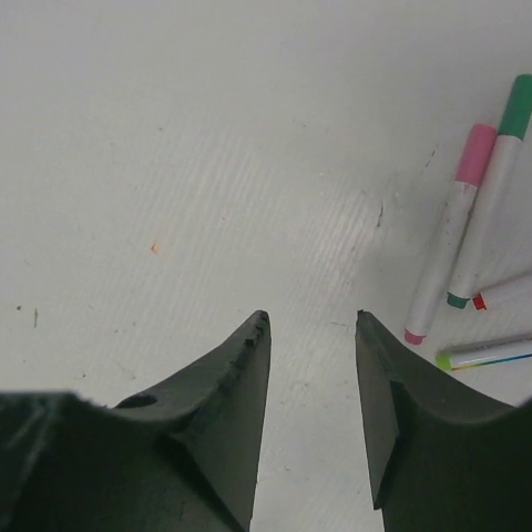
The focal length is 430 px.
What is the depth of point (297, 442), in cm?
27.8
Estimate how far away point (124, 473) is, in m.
0.044
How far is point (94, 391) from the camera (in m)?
0.315
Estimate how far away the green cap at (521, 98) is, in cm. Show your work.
Physical size ≈ 3.0 cm
Opposite edges: (510, 135), (530, 74)
Size in pixels = √((530 − 510)² + (135 − 74)²) = 64 px
Distance = focal length × physical size / size in pixels = 430 × 3.0 / 64 = 20.2 cm
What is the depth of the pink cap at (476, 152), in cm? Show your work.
Physical size ≈ 3.0 cm
Opposite edges: (467, 182), (486, 124)
Size in pixels = √((486 − 467)² + (182 − 124)²) = 61 px
Distance = focal length × physical size / size in pixels = 430 × 3.0 / 61 = 21.1 cm
